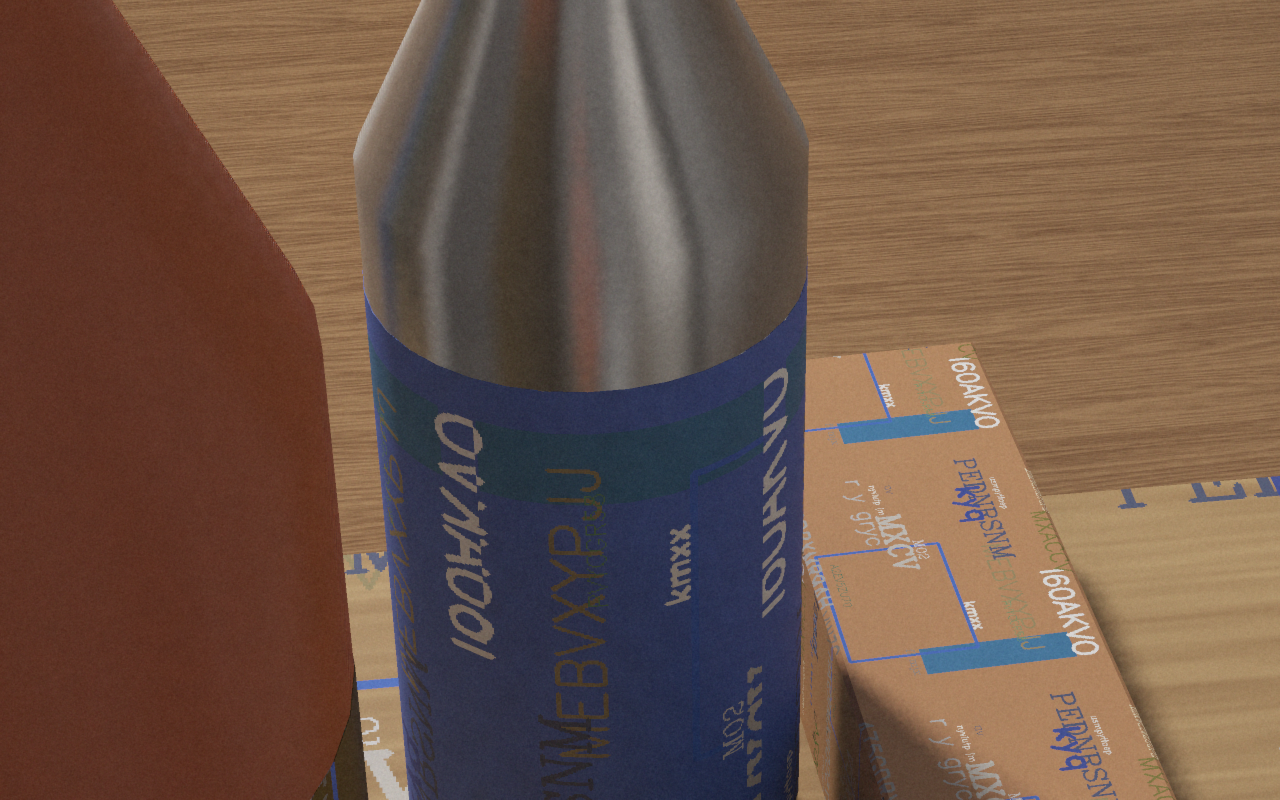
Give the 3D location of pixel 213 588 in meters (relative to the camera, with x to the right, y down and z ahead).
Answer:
(-0.034, 0.015, 0.233)

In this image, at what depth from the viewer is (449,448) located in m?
0.389

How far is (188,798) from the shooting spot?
24.0 cm

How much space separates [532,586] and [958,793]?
0.237 feet

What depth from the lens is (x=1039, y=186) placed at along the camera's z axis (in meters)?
1.989

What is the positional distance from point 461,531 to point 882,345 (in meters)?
1.454

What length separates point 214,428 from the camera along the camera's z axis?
0.231m

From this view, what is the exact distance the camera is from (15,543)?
0.220 meters

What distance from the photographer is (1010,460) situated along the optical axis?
1.592ft

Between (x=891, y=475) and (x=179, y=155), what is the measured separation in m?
0.262

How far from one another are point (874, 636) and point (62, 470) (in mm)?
244

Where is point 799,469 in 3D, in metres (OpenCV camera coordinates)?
(0.022, 0.010, 0.412)

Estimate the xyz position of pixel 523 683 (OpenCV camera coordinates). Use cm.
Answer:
(-1.6, 3.9, 40.7)

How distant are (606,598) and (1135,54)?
1.799 m

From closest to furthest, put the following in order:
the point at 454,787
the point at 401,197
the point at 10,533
the point at 10,533
the point at 401,197
the point at 454,787

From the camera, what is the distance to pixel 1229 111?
206.6cm

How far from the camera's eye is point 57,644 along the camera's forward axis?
0.732 feet

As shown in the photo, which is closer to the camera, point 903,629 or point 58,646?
point 58,646

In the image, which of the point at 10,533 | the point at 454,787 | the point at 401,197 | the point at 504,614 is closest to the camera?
the point at 10,533

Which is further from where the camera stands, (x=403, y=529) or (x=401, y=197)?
(x=403, y=529)

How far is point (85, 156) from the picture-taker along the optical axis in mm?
222

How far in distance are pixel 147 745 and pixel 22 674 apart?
0.050ft

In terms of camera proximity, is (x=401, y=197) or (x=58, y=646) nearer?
(x=58, y=646)
